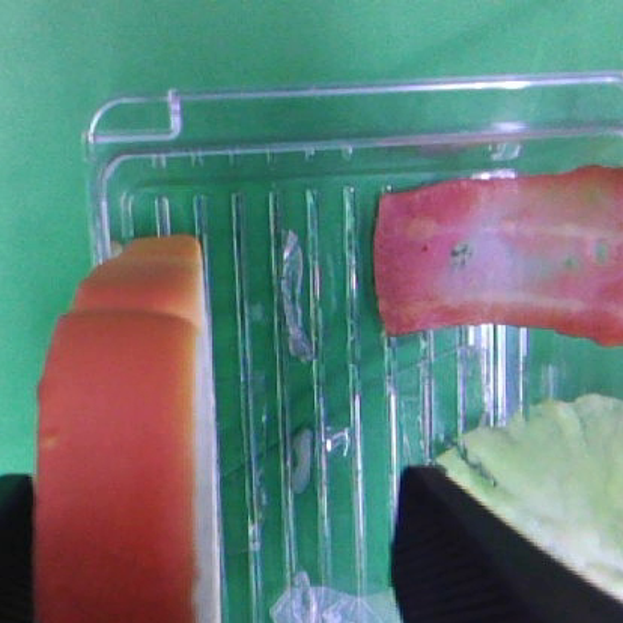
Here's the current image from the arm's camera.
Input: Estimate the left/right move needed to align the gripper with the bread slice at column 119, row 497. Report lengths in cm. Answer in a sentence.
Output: The TCP must translate sideways to align with the bread slice at column 119, row 497, by 1.2 centimeters left.
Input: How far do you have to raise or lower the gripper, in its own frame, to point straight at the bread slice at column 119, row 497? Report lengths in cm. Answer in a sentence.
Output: Measured in the wrist cam image, the bread slice at column 119, row 497's vertical distance from the end effector's aim line is 2.2 centimeters up.
